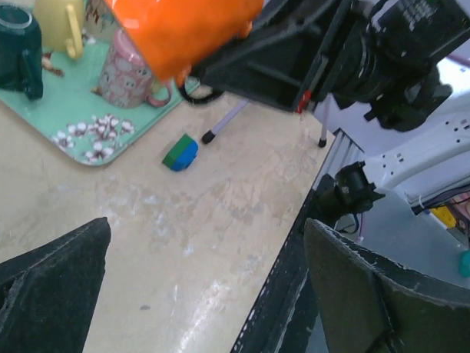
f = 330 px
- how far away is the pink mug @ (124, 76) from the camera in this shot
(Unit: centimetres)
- 53.4 cm.
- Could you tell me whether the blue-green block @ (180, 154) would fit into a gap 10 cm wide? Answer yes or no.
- Yes.
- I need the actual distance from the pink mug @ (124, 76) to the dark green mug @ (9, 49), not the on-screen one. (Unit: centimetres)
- 15.8 cm.
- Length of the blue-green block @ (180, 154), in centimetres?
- 6.8 cm.
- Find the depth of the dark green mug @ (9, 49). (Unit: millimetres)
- 450 mm.
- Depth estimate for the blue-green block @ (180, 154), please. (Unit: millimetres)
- 574 mm.
